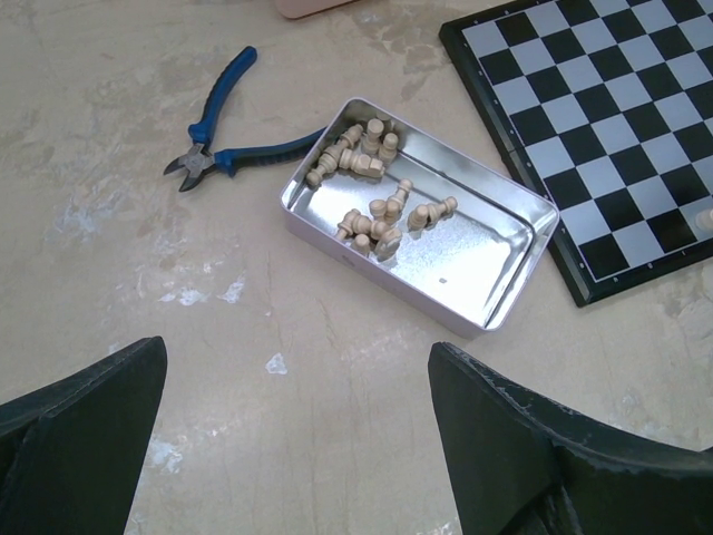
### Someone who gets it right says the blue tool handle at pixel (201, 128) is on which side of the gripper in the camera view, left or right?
left

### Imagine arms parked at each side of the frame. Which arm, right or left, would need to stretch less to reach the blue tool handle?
left

